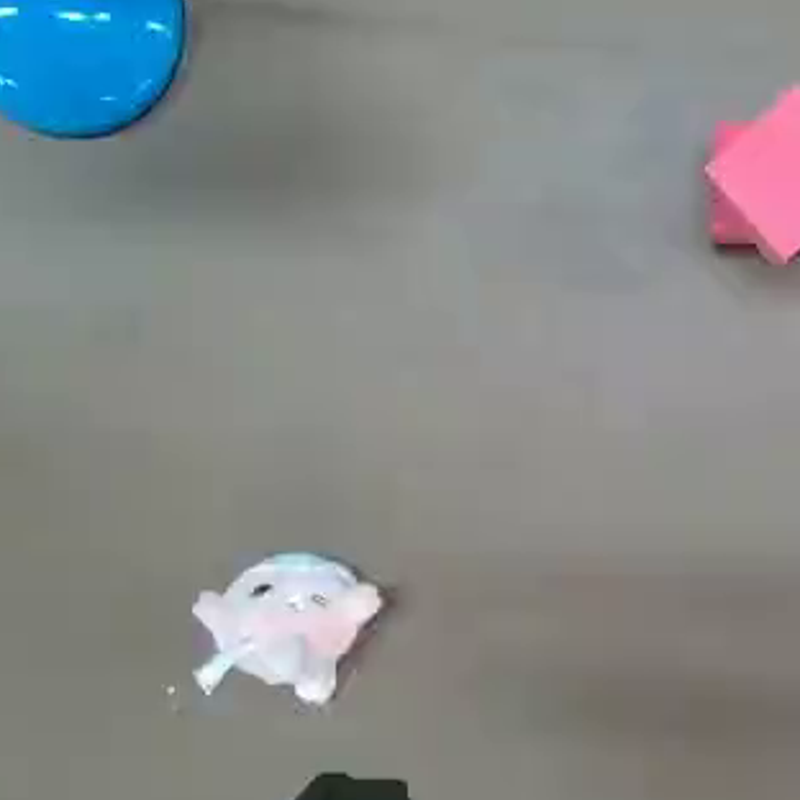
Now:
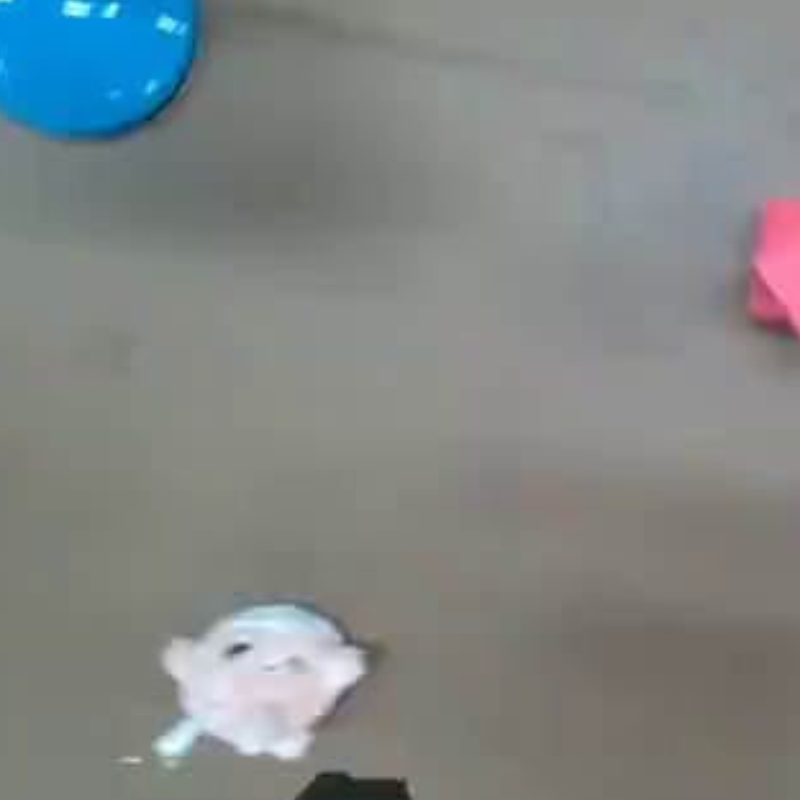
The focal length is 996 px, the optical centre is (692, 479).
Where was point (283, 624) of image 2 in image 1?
[303, 566]
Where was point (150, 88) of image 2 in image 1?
[142, 87]
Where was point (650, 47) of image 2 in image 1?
[596, 4]
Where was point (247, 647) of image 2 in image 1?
[271, 587]
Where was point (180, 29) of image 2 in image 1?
[168, 29]
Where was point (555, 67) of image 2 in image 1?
[511, 31]
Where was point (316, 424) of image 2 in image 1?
[318, 382]
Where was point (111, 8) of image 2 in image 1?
[102, 15]
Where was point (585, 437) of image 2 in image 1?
[569, 370]
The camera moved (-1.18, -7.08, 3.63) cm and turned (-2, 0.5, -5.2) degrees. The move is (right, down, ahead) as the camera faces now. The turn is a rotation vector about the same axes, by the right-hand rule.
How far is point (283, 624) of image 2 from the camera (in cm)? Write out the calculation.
In image 1: (303, 566)
Lens distortion: small
With the camera's turn undone = (303, 566) rotated by (2, -0.5, 5.2) degrees = (289, 495)
Parallax in y = 495 - 624 = -129 px
Pixels from centre = 495 - 479 = 16 px
Depth = (focal length * move down - pixels from centre * move ahead) / parallax = (996 * (-7.08) - 16 * 3.63) / (-129) = (-7051.68 - 58.08) / (-129) = -7109.76 / (-129) = 55.1 cm
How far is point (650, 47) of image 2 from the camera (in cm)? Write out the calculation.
In image 1: (596, 4)
Lens distortion: small
With the camera's turn undone = (596, 4) rotated by (2, -0.5, 5.2) degrees = (631, -47)
Parallax in y = -47 - 47 = -94 px
Pixels from centre = -47 - 479 = -526 px
Depth = (focal length * move down - pixels from centre * move ahead) / parallax = (996 * (-7.08) - (-526) * 3.63) / (-94) = (-7051.68 - (-1909.38)) / (-94) = -5142.3 / (-94) = 54.7 cm
